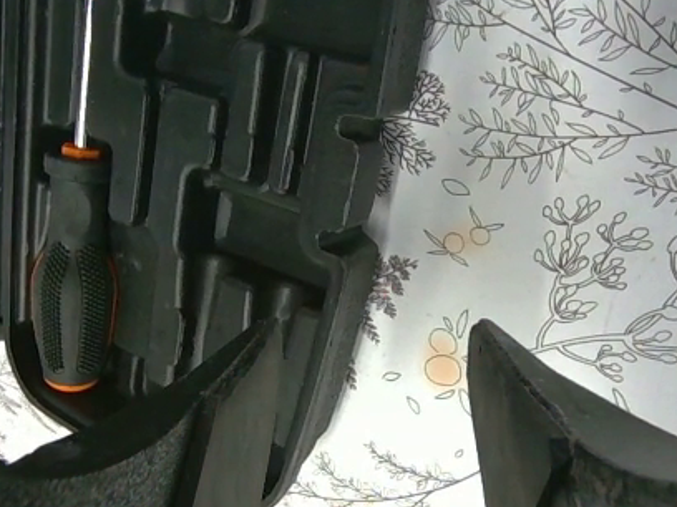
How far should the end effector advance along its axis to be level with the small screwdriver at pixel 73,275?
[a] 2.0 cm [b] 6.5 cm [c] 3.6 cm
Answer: [b] 6.5 cm
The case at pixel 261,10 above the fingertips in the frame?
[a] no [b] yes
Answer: [b] yes
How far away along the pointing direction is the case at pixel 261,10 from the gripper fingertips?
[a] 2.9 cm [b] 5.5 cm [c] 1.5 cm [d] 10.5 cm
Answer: [d] 10.5 cm
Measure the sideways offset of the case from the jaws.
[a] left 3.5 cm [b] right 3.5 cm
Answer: [a] left 3.5 cm
